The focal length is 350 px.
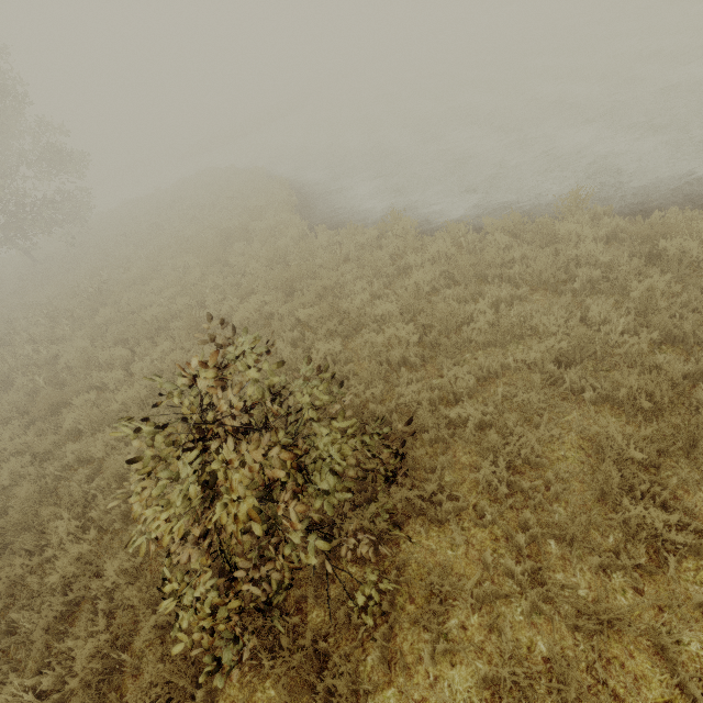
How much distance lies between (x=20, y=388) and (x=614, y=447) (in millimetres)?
12417

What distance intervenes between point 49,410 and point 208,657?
772cm

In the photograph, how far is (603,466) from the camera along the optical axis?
3322mm

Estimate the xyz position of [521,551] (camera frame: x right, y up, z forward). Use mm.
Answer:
(1688, -1994, 3496)

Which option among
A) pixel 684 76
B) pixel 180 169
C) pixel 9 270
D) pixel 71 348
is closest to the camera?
pixel 71 348

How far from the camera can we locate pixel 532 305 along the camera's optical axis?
5.98m

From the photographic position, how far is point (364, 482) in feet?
14.8

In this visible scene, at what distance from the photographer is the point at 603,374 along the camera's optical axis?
427cm

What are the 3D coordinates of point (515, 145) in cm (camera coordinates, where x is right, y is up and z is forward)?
(568, 713, 1216)

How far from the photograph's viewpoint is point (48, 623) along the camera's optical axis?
4.48m

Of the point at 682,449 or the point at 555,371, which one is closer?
the point at 682,449

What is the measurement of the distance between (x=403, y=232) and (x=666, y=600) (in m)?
7.72

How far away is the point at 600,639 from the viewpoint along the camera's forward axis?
292 centimetres

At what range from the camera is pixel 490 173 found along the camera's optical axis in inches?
436

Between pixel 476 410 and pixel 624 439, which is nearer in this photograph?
pixel 624 439

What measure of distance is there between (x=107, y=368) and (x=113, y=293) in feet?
13.5

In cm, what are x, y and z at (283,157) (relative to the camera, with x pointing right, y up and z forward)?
(-465, 1335, 2420)

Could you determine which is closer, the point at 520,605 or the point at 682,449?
the point at 520,605

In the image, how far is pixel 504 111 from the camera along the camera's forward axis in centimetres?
1562

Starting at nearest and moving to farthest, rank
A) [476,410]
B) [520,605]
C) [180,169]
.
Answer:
[520,605] < [476,410] < [180,169]
